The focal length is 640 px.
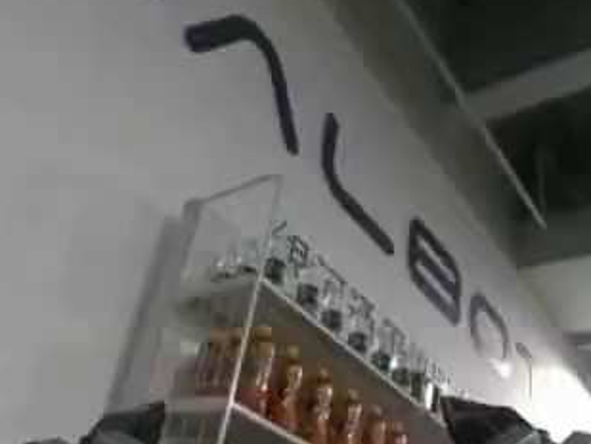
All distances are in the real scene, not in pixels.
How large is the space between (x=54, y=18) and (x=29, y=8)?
25mm

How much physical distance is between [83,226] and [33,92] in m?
0.12

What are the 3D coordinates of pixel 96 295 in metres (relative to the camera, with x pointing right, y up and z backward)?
(-0.173, -0.064, -0.543)

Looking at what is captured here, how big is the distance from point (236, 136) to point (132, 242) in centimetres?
22.9

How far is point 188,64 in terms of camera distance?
0.73m

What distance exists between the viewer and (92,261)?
1.798 feet

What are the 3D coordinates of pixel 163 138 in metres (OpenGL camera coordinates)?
(-0.139, 0.086, -0.667)

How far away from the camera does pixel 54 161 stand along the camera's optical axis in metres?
0.54

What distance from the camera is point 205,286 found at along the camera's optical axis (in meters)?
0.61

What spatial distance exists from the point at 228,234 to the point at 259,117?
8.65 inches

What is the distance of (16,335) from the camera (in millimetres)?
470

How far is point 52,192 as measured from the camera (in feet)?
1.75

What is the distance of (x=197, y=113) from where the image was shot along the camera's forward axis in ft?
2.37

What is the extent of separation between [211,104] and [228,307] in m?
0.27

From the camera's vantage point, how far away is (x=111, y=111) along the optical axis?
0.61 m

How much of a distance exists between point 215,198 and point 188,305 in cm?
14.3

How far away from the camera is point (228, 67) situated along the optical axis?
0.80m

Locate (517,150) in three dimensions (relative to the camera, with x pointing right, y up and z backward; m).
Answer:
(0.564, 0.180, -1.641)
